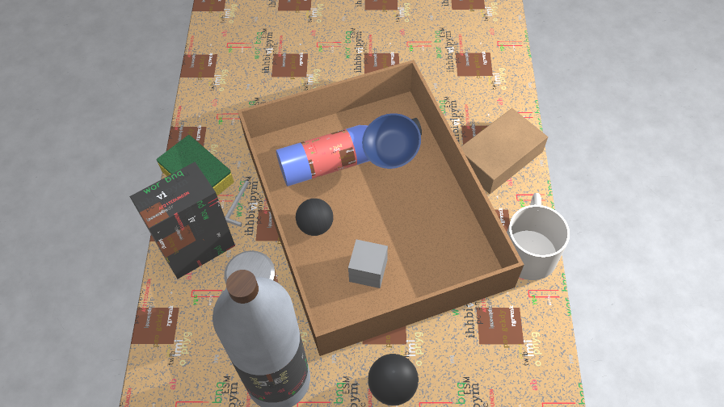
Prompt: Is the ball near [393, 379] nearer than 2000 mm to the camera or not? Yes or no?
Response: Yes

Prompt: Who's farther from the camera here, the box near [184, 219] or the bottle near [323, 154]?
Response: The bottle

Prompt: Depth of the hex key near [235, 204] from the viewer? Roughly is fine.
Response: 1107 mm

